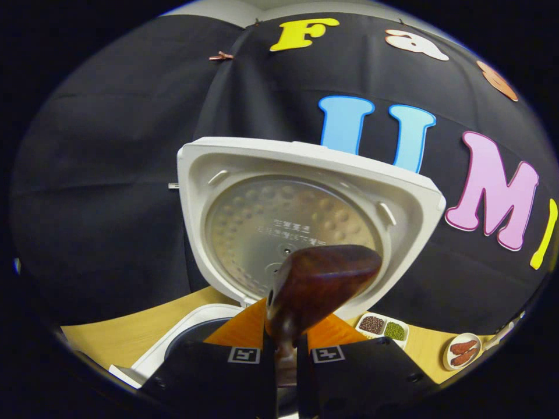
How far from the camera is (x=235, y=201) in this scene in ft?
0.540

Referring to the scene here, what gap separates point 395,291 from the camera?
0.443 metres

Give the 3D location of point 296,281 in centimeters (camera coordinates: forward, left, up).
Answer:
(5.9, -0.6, -2.8)

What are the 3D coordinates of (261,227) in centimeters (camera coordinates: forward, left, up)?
(17.1, 1.6, -1.9)

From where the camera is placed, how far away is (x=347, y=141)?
442 mm

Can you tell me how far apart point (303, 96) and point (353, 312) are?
58.2 centimetres

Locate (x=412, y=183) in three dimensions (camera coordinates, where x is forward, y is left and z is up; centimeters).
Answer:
(10.4, -9.2, 2.1)

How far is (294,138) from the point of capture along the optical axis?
504 millimetres

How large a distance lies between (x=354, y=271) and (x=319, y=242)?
10.2cm

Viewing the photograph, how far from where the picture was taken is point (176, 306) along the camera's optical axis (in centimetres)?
34.5

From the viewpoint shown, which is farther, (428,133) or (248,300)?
(428,133)

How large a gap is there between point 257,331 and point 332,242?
104 mm

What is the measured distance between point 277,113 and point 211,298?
61.1 cm

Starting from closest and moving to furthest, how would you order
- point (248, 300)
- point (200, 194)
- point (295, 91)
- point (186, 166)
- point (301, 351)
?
point (301, 351) < point (186, 166) < point (200, 194) < point (248, 300) < point (295, 91)

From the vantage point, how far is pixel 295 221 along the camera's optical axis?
157mm

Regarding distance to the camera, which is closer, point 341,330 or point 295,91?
point 341,330

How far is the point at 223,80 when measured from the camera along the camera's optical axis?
484 mm

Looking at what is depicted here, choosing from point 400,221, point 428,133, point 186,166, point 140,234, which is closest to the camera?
point 400,221

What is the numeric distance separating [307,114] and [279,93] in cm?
12.4

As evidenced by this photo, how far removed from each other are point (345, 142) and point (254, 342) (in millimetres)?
505

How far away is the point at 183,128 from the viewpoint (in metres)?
0.597

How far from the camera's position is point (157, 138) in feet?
2.083

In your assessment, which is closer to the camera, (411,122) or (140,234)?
(411,122)
